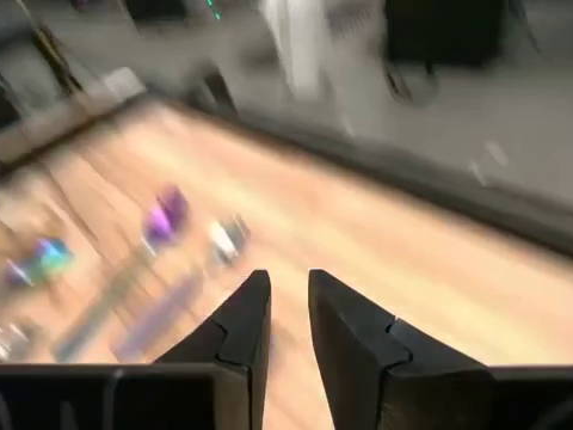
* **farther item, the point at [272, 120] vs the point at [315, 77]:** point at [315, 77]
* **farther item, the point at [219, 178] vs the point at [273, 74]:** point at [273, 74]
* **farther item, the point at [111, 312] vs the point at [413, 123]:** point at [413, 123]
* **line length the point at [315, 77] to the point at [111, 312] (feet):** 8.6
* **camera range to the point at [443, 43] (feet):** 7.5
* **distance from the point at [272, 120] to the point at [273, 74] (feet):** 8.3
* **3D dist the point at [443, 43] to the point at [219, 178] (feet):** 7.4
